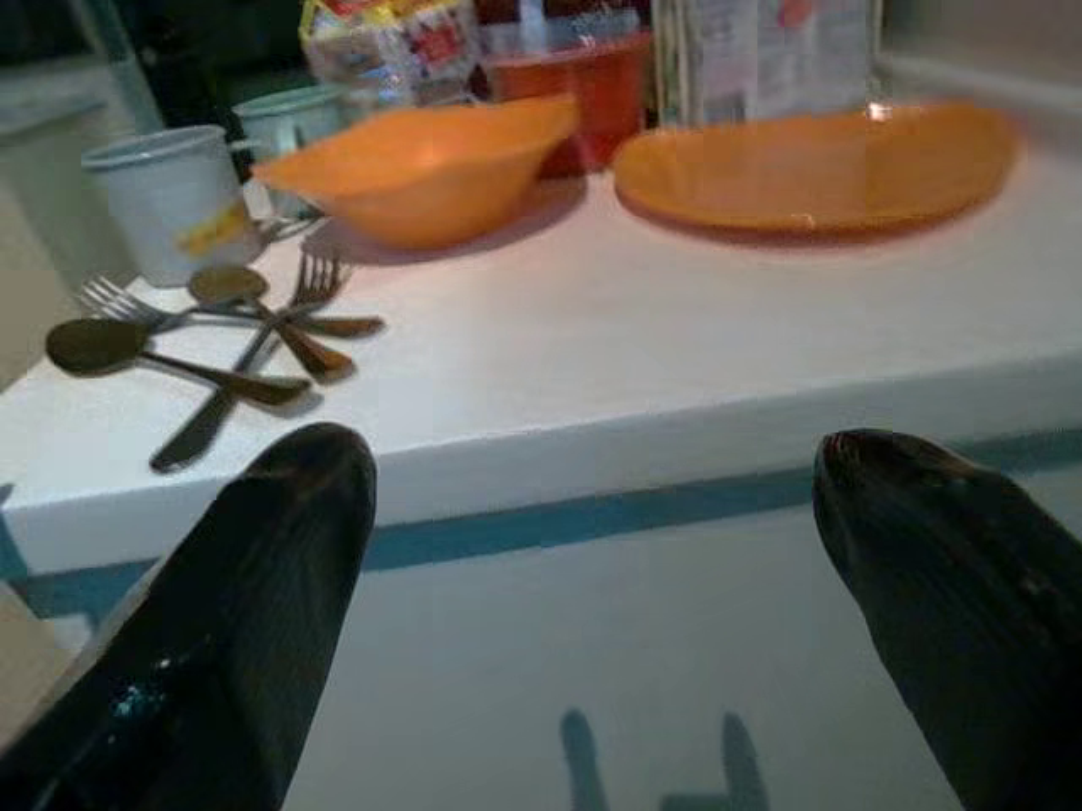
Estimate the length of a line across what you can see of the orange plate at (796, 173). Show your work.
Physical span ≈ 21.1 cm
Opposite edges: (618, 190), (1015, 154)
Span in the image = √((1015 - 618)² + (190 - 154)²) = 399 px
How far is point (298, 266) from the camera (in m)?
0.416
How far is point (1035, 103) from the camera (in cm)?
38.1
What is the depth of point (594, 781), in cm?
38.1
